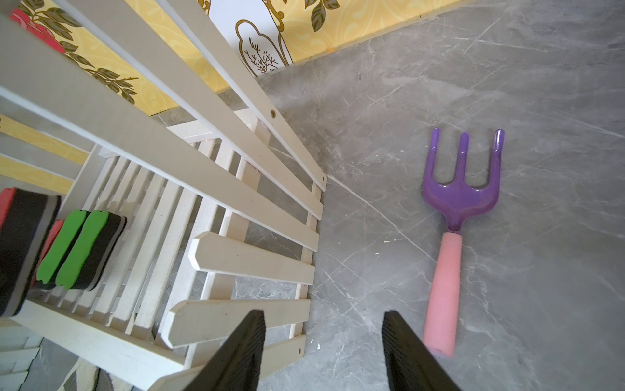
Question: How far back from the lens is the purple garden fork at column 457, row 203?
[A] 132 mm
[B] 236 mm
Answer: B

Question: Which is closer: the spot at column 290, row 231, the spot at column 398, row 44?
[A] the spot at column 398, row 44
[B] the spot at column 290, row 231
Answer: B

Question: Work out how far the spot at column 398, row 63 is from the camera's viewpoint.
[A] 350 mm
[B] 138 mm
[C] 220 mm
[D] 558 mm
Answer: A

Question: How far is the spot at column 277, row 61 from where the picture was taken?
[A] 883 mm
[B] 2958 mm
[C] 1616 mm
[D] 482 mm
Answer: D

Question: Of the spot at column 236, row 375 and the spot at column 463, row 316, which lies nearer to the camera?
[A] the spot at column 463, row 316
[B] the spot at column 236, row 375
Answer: B

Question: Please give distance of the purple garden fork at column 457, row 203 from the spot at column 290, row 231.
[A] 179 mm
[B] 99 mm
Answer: A

